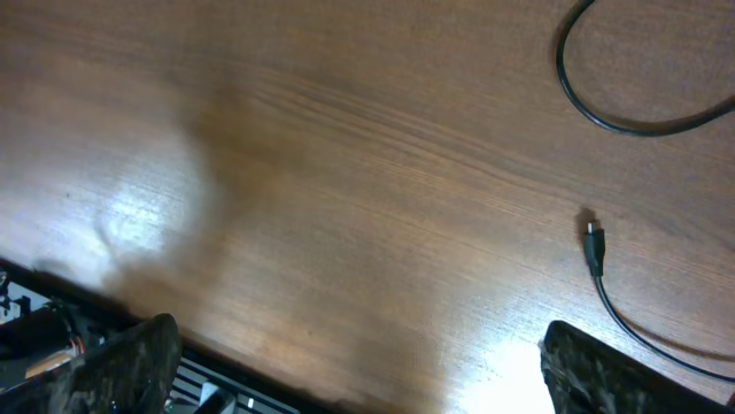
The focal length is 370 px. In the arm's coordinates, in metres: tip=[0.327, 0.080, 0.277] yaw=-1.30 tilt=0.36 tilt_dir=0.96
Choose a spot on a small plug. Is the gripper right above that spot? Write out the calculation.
Small plug: at (595, 234)
Spot straight below the gripper: (432, 196)
Error right in the image ≈ 0.148 m
Error up in the image ≈ -0.029 m
Image right, in the arm's axes = (cos(yaw), sin(yaw)) = (cos(-1.30), sin(-1.30)) = (0.267, -0.964)
Image up, in the arm's axes = (-sin(yaw), cos(yaw)) = (0.964, 0.267)
Move = error right * image right + error up * image up = 0.148 * (0.267, -0.964) + (-0.029) * (0.964, 0.267) = (0.012, -0.150) m
Goal = tip + move = (0.327, 0.080) + (0.012, -0.150) = (0.339, -0.070) m
Length of the move = sqrt(0.012^2 + (-0.150)^2) = 0.150 m
Lined up (within 0.02 m)? 0.150 >= 0.02, so no
